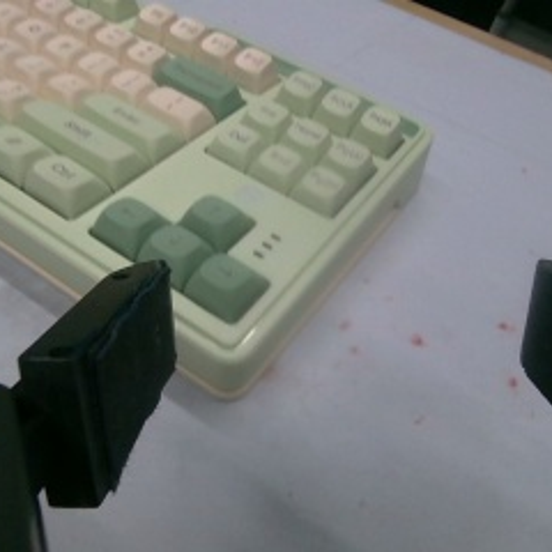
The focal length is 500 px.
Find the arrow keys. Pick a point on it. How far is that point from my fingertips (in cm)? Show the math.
Where the fingertips would meet: at (349, 304), depth ≈ 11.2 cm
Arrow keys: at (173, 242), depth ≈ 15.1 cm
Ahead = object depth − fingertip depth = 15.1 − 11.2 = 3.9 cm
Right of the fingertips ≈ -5.0 cm
Down from the fingertips ≈ -1.7 cm
Distance = √(ahead² + right² + down²) = √(3.9² + (-5.0)² + (-1.7)²) = 6.6 cm
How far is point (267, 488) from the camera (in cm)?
13.8
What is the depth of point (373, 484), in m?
0.14
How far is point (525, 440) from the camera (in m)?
0.17
